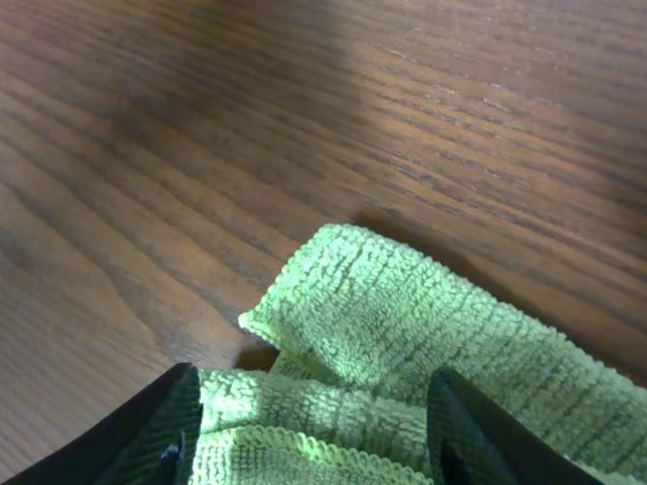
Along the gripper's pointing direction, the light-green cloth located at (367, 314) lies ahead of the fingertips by 26 millimeters.
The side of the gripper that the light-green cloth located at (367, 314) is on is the right.
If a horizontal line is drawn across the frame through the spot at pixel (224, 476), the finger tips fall above it.
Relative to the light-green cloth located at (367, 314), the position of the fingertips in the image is lower.
